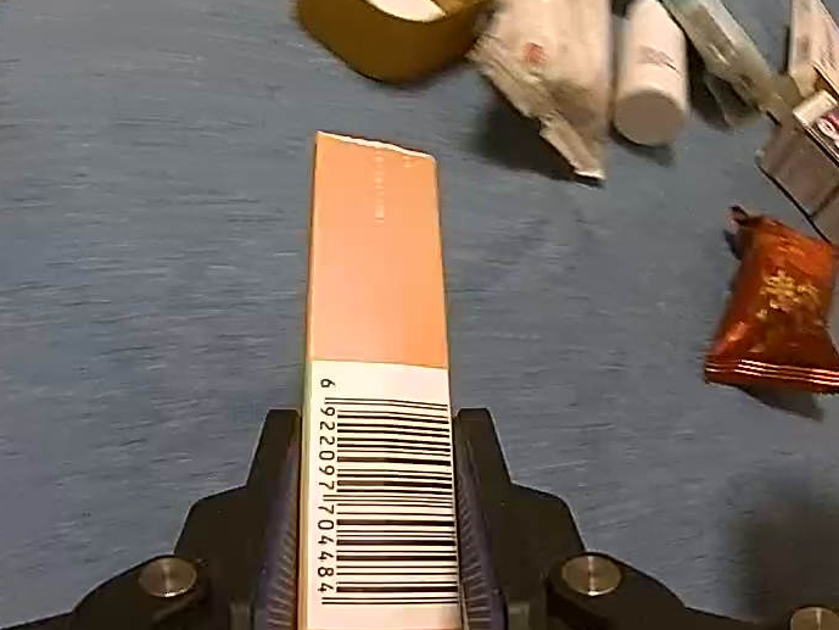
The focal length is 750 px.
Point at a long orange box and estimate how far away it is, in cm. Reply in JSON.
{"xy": [379, 306], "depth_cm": 12.3}
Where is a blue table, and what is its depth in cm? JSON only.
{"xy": [141, 111], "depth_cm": 24.7}
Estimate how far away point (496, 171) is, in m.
0.265
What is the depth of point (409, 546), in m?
0.102
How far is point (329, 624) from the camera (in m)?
0.094
